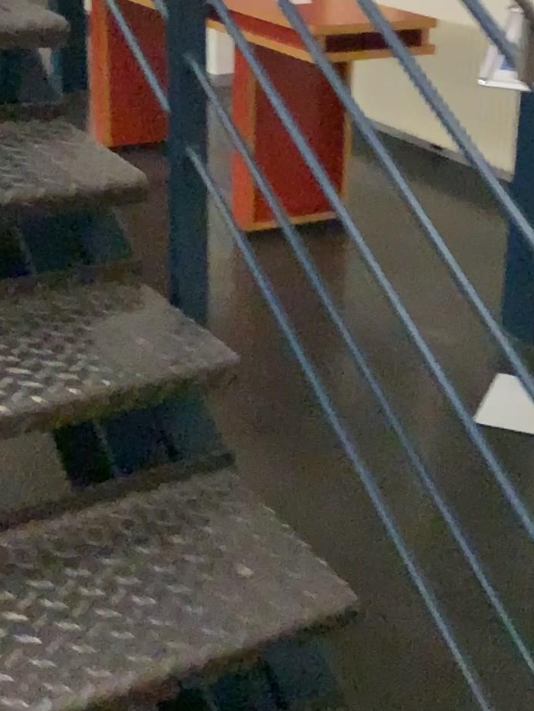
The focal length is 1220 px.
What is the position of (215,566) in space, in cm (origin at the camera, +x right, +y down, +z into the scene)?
(-6, 24, 147)

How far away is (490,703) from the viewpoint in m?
2.18

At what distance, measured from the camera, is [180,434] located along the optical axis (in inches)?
66.4

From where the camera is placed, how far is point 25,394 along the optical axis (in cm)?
149

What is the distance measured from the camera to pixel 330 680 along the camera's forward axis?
5.11 feet

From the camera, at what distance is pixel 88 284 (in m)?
1.78

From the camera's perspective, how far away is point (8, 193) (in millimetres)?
1698

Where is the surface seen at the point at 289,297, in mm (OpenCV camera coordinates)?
(75, -194, 4048)

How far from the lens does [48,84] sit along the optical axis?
6.58 feet

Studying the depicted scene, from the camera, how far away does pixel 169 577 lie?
1443 millimetres

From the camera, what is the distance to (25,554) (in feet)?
4.90

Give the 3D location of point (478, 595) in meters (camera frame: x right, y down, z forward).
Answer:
(0.43, 0.48, 2.49)
